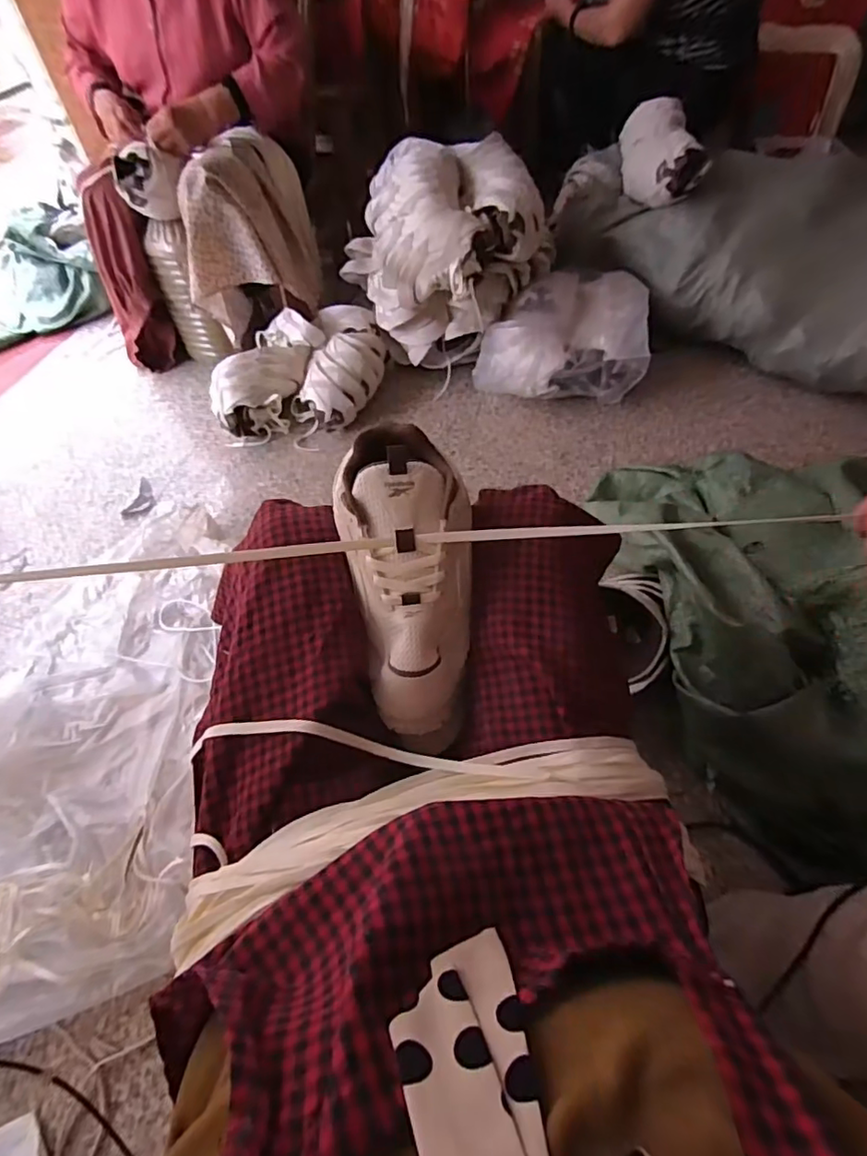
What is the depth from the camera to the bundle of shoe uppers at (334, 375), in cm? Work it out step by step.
Edge pixels: (338, 305), (299, 444)
Physical size parallel to the image plane ~ 33.3 cm
Size in pixels = sqrt((338 - 299)**2 + (444 - 305)**2) = 144 px
Focal length ~ 560 px
Depth = focal length * physical size / size in pixels = 560 * 33.3 / 144 = 129.5 cm
